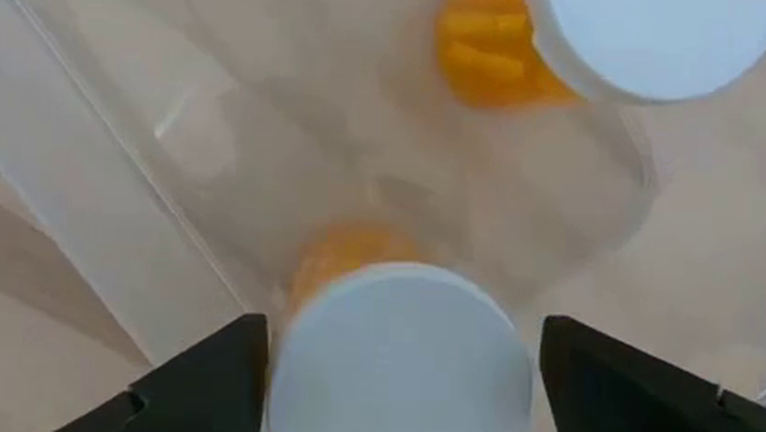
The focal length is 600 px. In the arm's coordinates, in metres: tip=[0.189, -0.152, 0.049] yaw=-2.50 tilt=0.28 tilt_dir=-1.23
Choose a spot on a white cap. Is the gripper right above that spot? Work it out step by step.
White cap: at (397, 388)
Spot straight below the gripper: (414, 338)
Error right in the image ≈ -0.005 m
Error up in the image ≈ -0.005 m
Image right, in the arm's axes = (cos(yaw), sin(yaw)) = (cos(-2.50), sin(-2.50)) = (-0.801, -0.598)
Image up, in the arm's axes = (-sin(yaw), cos(yaw)) = (0.598, -0.801)
Move = error right * image right + error up * image up = -0.005 * (-0.801, -0.598) + (-0.005) * (0.598, -0.801) = (0.001, 0.007) m
New position = tip + move = (0.189, -0.152) + (0.001, 0.007) = (0.190, -0.145) m
Length of the move = sqrt(0.001^2 + 0.007^2) = 0.007 m
Lined up (within 0.02 m)? 0.007 < 0.02, so yes
